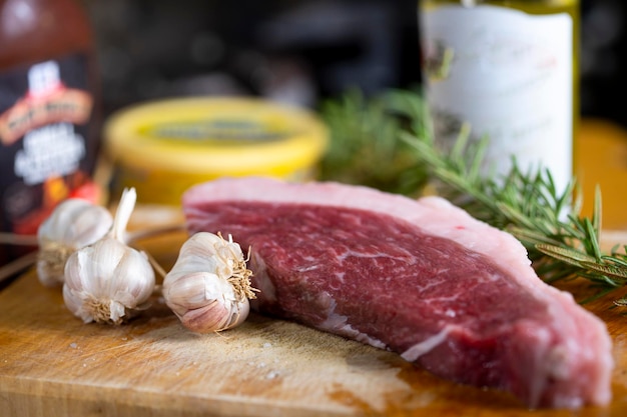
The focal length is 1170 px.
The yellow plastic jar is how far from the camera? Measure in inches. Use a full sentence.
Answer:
From the lens, the yellow plastic jar is about 27 in away.
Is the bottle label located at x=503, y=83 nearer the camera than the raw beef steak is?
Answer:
no
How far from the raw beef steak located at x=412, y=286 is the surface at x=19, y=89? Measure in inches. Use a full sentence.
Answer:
Going straight from the surface at x=19, y=89 to the raw beef steak located at x=412, y=286 covers 9 in.
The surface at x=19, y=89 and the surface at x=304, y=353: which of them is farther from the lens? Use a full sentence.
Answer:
Of the surface at x=19, y=89 and the surface at x=304, y=353, the camera is farther from the surface at x=19, y=89.
